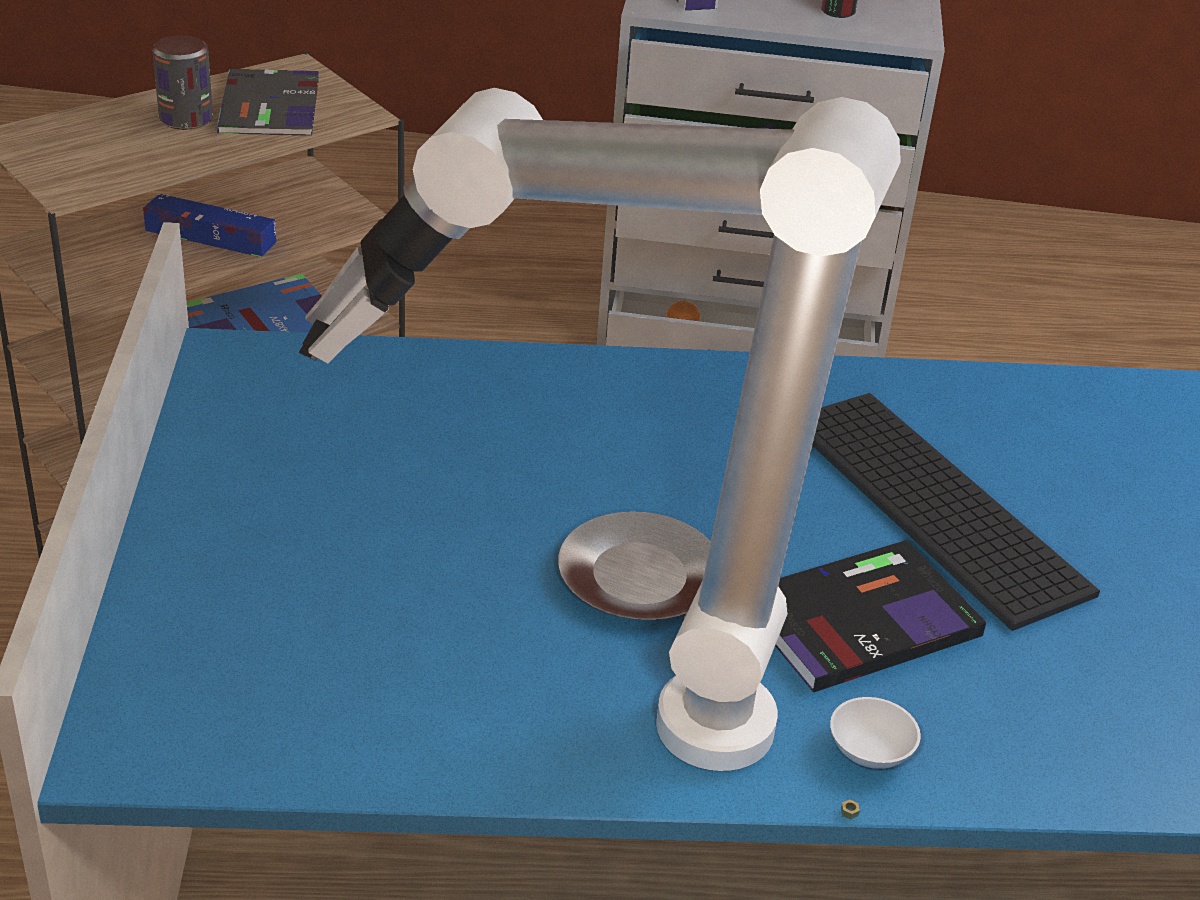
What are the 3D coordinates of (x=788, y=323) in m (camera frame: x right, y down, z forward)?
(0.156, -0.105, 1.431)

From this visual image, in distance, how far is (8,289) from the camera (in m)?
3.614

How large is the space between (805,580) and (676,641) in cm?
32.7

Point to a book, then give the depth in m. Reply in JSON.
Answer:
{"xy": [870, 615], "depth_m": 1.896}

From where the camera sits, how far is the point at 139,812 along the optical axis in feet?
5.402

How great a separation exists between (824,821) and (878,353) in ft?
6.373

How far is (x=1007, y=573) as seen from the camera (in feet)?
6.482

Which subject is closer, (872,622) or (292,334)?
(872,622)

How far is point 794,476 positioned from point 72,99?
330.3 cm

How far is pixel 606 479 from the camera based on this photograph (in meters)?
2.096

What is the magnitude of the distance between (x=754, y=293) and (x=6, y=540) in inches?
58.65

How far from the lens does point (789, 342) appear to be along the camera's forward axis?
4.725 feet

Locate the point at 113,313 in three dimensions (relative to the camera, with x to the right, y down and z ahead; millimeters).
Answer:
(-653, -183, 2315)

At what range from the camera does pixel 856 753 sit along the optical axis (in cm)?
175.1

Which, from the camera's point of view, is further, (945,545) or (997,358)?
(997,358)

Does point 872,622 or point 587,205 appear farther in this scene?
point 587,205

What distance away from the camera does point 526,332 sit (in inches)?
142.14

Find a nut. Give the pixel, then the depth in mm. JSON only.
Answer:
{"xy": [851, 806], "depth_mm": 1695}

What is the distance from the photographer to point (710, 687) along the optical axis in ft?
5.481
